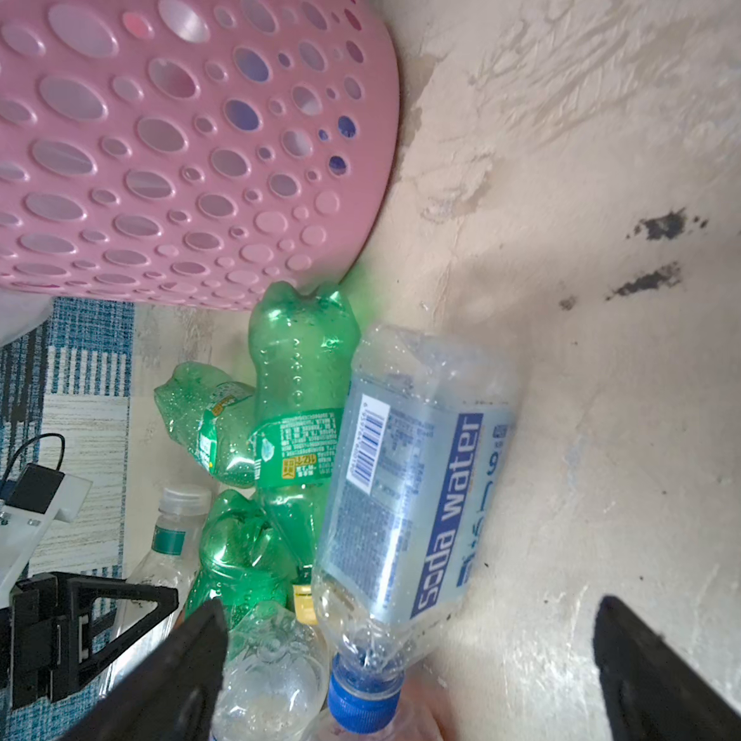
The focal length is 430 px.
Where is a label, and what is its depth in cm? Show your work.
Pixel: (295, 439)
Edge pixels: (295, 414), (304, 482)
Size in pixels = √((304 - 295)² + (482 - 414)²) = 69 px
Actual size ≈ 3.1 cm
Distance = focal length · actual size / size in pixels = 430 · 3.1 / 69 = 19.3 cm
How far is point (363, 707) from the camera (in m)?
0.18
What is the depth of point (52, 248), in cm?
17.8
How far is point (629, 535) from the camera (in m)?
0.15
